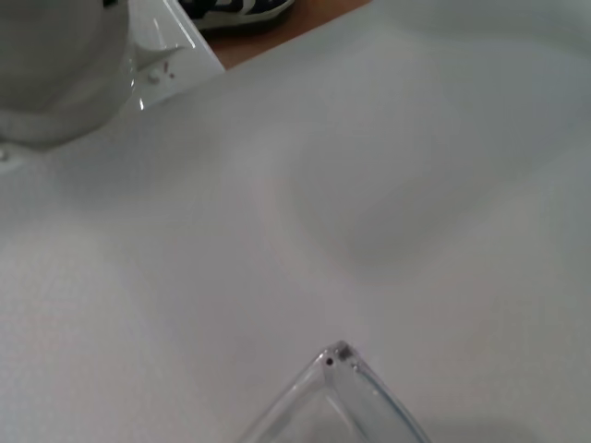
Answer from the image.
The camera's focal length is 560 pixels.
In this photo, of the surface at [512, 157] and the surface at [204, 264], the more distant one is the surface at [512, 157].
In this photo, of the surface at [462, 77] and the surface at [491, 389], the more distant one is the surface at [462, 77].
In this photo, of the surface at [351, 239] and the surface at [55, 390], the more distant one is the surface at [351, 239].
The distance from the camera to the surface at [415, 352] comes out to 25.0 centimetres.
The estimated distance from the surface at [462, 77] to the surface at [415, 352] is 15.2 centimetres.
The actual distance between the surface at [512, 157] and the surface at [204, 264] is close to 16.9 centimetres.
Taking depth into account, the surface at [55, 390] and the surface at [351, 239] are 14.0 centimetres apart.
